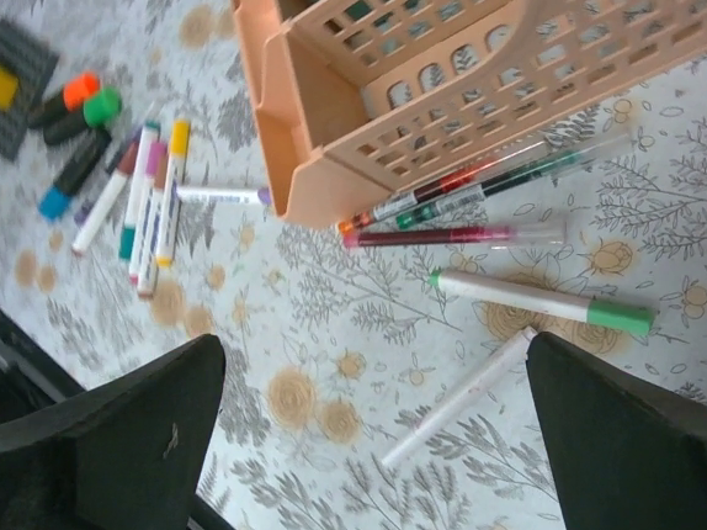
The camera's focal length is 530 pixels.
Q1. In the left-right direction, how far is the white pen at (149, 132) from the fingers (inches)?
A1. left: 7.8 inches

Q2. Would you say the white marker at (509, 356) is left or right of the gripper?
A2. right

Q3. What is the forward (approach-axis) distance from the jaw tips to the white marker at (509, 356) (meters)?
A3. 0.075 meters

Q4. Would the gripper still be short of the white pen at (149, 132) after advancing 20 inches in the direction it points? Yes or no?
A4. no

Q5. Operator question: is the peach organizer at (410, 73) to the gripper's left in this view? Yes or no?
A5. no

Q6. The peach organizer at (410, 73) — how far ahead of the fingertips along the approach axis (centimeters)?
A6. 24.4 centimeters

